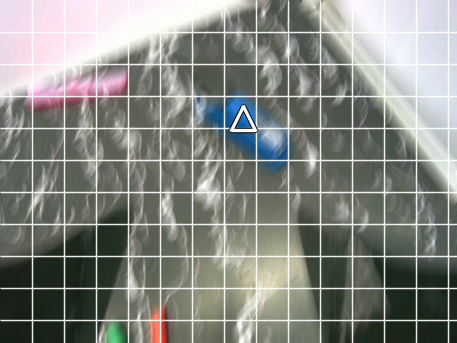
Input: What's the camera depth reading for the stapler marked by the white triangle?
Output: 31.2 centimeters
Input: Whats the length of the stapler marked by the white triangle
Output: 14.9 centimeters
